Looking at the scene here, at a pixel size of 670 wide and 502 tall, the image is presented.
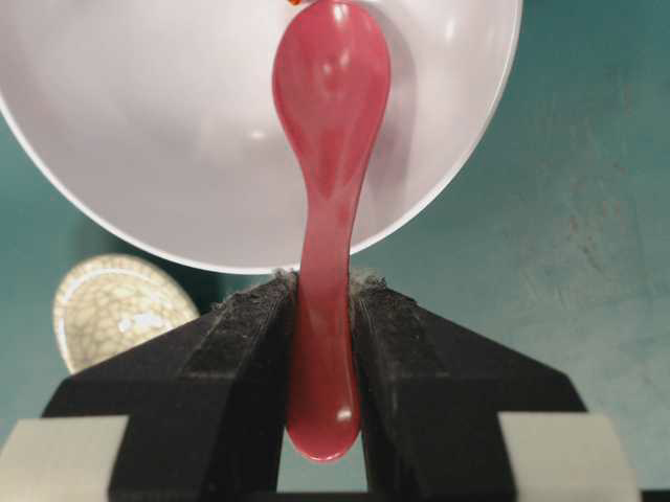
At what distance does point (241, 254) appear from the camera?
20.0 centimetres

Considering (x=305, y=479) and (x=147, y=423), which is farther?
(x=305, y=479)

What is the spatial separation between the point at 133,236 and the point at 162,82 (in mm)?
60

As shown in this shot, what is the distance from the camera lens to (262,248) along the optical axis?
0.201 m

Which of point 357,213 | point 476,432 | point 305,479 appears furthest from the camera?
point 305,479

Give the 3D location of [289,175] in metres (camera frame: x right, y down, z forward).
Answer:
(-0.013, -0.027, 0.215)

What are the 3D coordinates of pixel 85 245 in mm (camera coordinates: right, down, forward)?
(-107, -7, 297)

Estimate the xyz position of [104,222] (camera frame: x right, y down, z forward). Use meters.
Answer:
(-0.066, -0.011, 0.197)

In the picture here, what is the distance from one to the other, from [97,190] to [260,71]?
66 millimetres

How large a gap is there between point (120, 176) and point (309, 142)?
69 millimetres

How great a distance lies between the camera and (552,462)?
0.074 m

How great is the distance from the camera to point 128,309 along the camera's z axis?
0.904ft

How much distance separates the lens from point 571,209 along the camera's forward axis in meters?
0.237

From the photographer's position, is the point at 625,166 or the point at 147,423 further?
the point at 625,166

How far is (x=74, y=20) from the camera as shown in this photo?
209 millimetres

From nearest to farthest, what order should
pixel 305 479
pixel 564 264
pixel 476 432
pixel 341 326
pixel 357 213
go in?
pixel 476 432 → pixel 341 326 → pixel 357 213 → pixel 564 264 → pixel 305 479

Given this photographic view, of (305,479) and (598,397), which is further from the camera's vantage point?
(305,479)

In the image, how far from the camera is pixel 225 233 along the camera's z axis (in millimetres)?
207

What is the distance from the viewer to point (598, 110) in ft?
0.738

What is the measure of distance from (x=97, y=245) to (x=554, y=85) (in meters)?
0.195

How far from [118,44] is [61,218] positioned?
0.104m

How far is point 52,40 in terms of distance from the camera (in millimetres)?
205

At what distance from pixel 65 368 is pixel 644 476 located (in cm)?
25.9
